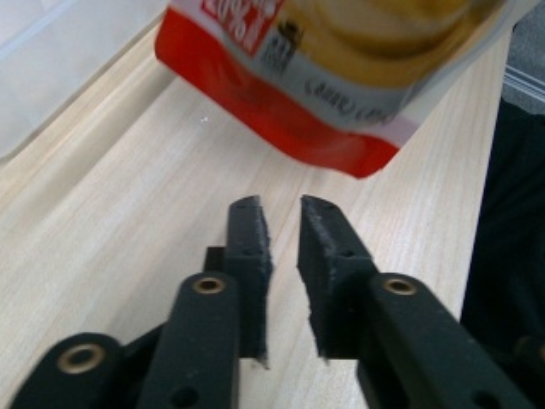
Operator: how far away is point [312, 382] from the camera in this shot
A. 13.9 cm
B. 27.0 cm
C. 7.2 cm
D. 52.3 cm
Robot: A
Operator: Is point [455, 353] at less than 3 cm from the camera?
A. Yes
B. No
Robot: B
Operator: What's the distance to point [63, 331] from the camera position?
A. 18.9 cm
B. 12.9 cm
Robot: B
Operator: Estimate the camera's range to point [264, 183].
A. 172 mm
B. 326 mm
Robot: A
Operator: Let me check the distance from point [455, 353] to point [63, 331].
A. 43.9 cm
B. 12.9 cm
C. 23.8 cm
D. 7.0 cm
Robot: B
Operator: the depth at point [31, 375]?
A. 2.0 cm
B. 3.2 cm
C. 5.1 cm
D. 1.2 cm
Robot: C
